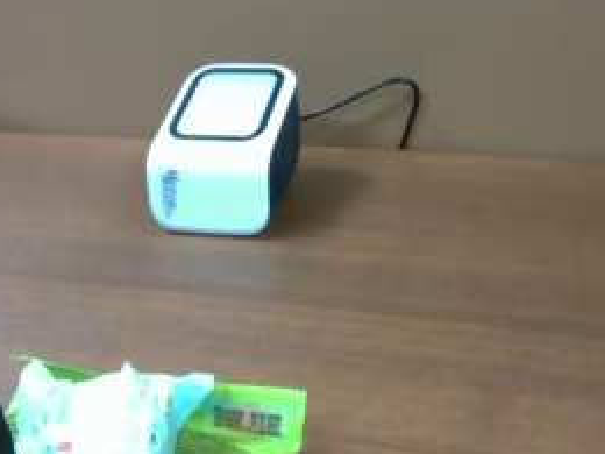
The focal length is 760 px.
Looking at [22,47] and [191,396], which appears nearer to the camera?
[191,396]

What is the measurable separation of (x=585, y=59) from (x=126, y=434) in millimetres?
437

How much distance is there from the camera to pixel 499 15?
560 mm

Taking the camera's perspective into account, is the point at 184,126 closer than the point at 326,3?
Yes

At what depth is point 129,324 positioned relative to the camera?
1.490 ft

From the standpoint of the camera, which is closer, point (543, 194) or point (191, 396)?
point (191, 396)

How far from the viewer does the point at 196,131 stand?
53.3 cm

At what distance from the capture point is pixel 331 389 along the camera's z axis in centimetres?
38.6

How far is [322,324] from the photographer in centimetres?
43.4

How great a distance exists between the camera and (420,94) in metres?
0.61

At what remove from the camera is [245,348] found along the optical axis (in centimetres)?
42.2

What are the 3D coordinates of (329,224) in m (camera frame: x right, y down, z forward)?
(0.020, -0.002, 0.534)

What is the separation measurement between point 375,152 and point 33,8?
0.33 metres

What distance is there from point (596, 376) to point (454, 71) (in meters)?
0.30

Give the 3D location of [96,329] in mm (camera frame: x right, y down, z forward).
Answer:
(-117, 58, 453)

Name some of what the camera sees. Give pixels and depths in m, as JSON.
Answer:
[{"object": "scanner", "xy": [226, 152], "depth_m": 0.514}]

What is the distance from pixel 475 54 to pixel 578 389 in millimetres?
306

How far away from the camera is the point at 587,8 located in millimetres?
538
